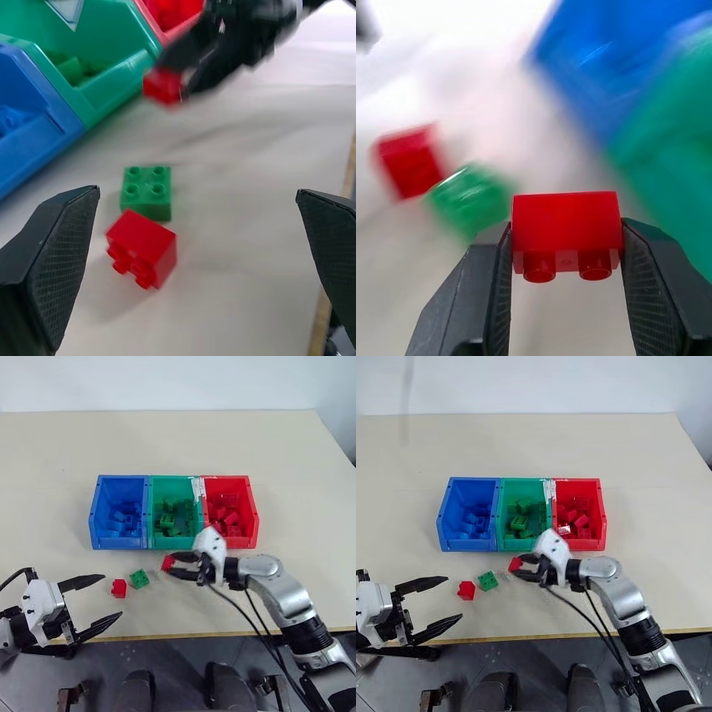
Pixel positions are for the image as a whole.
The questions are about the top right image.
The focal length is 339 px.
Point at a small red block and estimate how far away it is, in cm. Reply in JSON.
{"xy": [565, 232], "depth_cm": 9.4}
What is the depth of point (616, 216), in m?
0.094
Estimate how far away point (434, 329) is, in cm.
6.0
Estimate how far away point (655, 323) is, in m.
0.067
